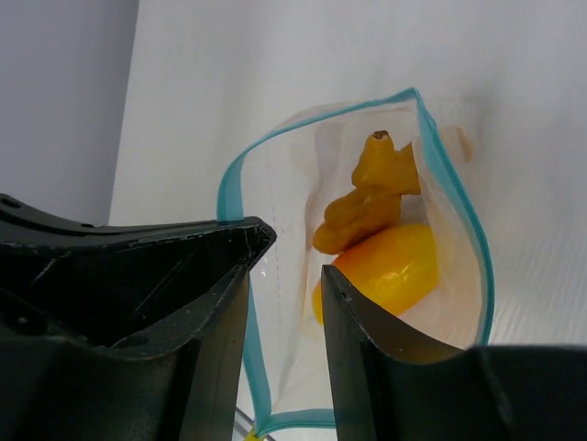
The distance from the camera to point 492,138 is 25.1 centimeters.
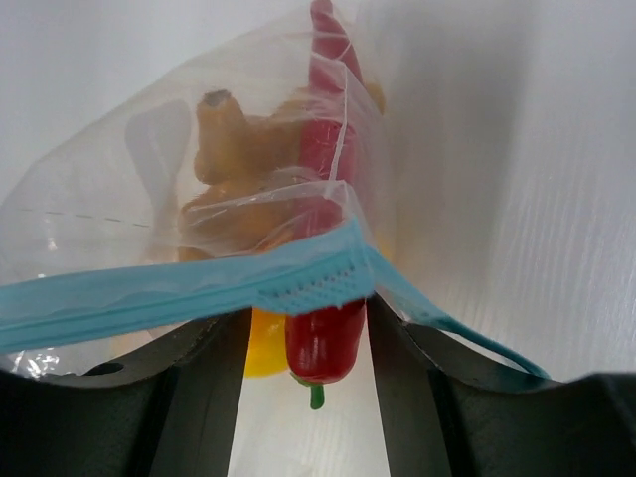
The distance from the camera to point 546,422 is 4.2 centimeters.
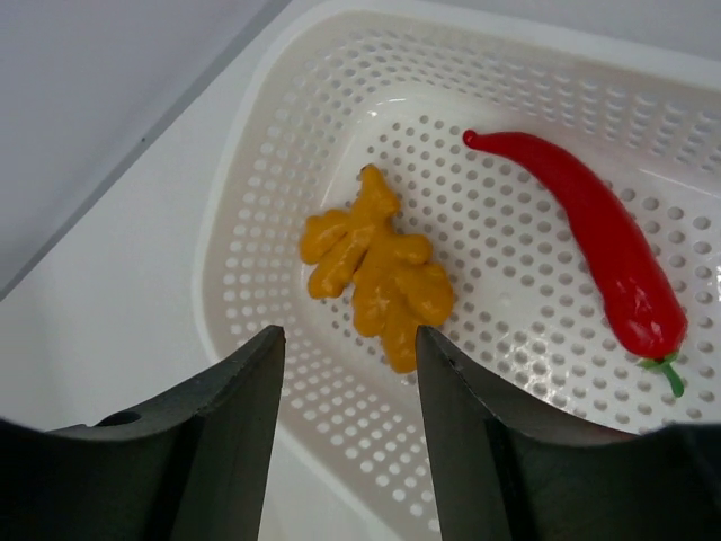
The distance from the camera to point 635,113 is 18.8 centimeters.
